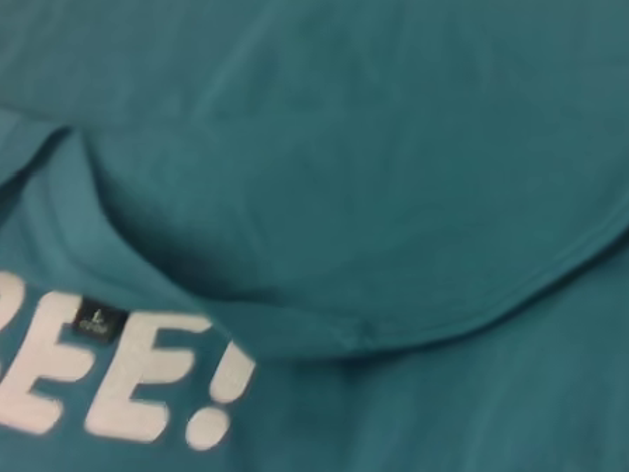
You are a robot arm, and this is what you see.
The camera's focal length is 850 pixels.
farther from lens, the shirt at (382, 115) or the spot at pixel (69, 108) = spot at pixel (69, 108)
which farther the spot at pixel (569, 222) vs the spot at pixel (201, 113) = spot at pixel (201, 113)
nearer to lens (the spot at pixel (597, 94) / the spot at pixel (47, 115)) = spot at pixel (597, 94)
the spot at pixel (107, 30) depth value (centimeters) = 39.6
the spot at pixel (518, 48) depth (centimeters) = 30.8
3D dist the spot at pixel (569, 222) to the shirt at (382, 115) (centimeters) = 8.3
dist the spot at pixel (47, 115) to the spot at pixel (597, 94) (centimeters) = 22.9
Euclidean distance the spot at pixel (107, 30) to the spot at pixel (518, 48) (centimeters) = 19.1
